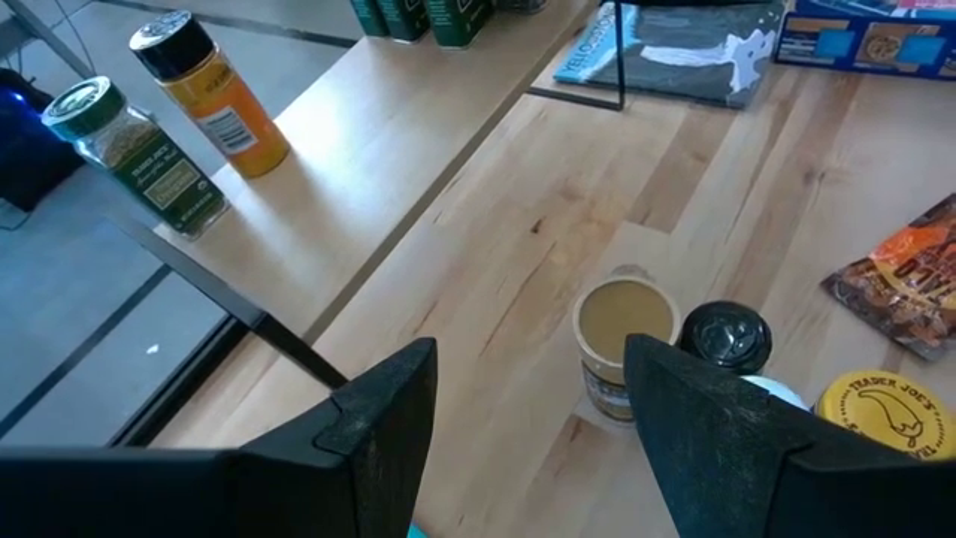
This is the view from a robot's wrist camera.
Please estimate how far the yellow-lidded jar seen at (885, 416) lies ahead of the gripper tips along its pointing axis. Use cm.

Approx. 8.4 centimetres

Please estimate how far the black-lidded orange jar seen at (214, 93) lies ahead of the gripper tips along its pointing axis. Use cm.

Approx. 25.2 centimetres

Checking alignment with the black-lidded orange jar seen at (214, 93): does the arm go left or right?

Left

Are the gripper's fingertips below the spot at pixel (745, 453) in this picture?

No

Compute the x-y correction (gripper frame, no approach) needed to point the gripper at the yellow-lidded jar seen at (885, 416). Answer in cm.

Right: 17.1 centimetres / down: 7.8 centimetres

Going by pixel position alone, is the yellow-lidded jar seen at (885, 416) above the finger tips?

No

